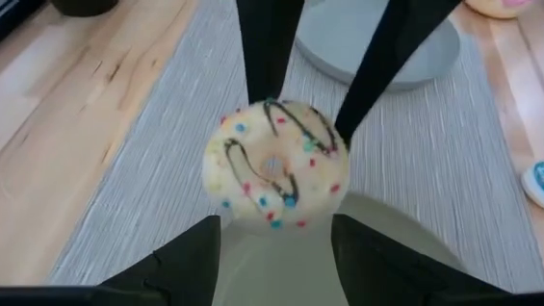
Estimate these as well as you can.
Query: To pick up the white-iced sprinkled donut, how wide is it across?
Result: 46mm
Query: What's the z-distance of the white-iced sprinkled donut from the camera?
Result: 102mm
